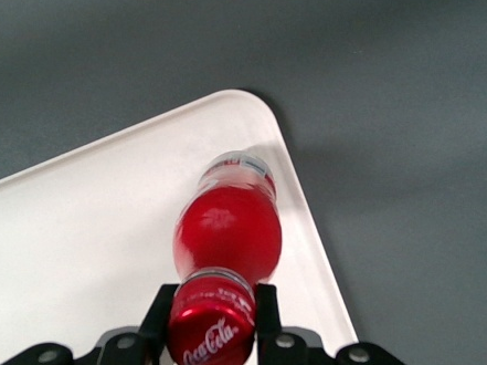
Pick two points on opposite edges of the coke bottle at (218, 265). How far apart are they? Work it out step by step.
Real size ≈ 4.3 cm
Edge pixels: (174, 262), (274, 269)
Size in pixels = √((274 − 174)² + (269 − 262)²) = 100 px
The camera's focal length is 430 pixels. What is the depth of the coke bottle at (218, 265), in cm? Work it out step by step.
Depth = focal length × real size / size in pixels = 430 × 4.3 / 100 = 18.5 cm
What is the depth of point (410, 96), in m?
0.306
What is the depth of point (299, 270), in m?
0.330
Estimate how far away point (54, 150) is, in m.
0.336
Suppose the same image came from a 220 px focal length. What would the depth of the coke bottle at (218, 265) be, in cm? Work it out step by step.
Depth = focal length × real size / size in pixels = 220 × 4.3 / 100 = 9.5 cm
